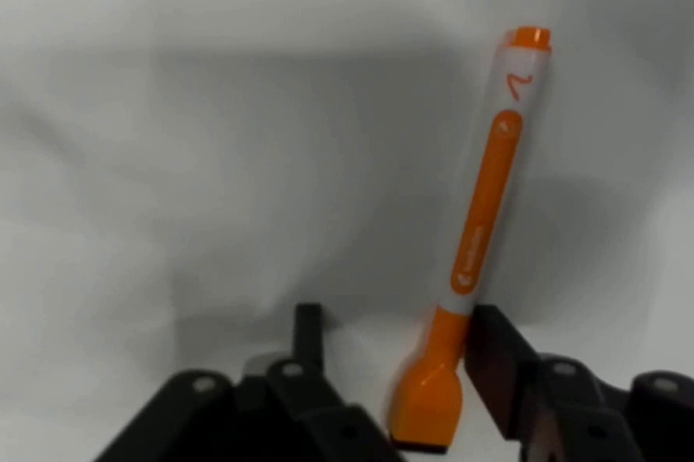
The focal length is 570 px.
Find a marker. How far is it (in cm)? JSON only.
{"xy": [427, 403], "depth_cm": 17.4}
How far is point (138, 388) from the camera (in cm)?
18.5
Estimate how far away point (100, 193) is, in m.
0.162
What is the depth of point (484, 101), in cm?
15.8
